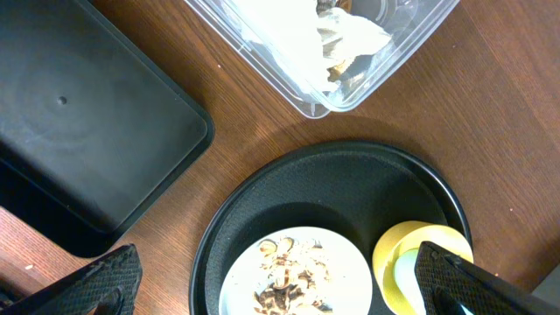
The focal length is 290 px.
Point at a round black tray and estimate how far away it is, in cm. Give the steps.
Position in the image: (351, 187)
Edge pixels: (198, 249), (441, 179)
Size in pixels = √((441 - 198)² + (249 - 179)²) = 253 px
Physical size ≈ 30.2 cm
Distance from the camera = focal length × physical size / size in pixels = 290 × 30.2 / 253 = 34.6 cm
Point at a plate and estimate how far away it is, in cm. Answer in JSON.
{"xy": [348, 301], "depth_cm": 36.5}
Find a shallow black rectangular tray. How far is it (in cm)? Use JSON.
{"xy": [106, 129], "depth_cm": 29.1}
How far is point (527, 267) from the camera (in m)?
0.42
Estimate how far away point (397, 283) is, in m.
0.34
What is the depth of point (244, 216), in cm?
32.9
